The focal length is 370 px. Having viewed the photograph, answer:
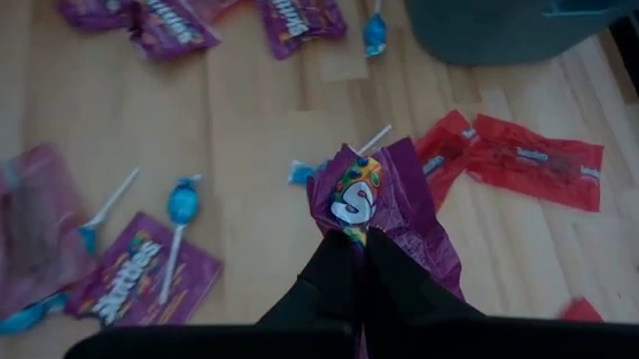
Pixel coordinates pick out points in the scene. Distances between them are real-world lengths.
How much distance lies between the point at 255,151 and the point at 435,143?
0.142m

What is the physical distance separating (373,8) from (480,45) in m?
0.102

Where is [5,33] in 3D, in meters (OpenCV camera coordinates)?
(-0.250, -0.116, 0.289)

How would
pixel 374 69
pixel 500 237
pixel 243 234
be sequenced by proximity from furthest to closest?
pixel 374 69 > pixel 500 237 > pixel 243 234

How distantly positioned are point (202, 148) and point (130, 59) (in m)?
0.098

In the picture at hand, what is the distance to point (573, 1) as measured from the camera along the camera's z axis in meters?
0.253

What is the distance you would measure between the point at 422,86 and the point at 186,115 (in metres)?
0.197

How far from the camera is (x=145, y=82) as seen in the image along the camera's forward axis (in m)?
0.292

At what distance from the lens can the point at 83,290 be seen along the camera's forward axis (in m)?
0.235

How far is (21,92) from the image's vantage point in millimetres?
277

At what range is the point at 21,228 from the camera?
0.789 feet

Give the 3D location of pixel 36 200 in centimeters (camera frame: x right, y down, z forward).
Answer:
(-19.5, 1.4, 25.0)

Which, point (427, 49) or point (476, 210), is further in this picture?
point (427, 49)

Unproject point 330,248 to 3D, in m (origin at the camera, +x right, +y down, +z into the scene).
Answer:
(0.003, 0.017, 0.091)

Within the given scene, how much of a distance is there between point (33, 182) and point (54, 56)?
10.6cm

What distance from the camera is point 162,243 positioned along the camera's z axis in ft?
0.836

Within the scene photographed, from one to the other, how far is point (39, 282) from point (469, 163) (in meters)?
0.312

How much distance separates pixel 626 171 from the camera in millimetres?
324

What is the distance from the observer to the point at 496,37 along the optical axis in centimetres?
28.4

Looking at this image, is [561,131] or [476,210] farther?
[561,131]

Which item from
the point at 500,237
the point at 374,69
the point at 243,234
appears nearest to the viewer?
the point at 243,234

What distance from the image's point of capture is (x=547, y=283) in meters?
0.286
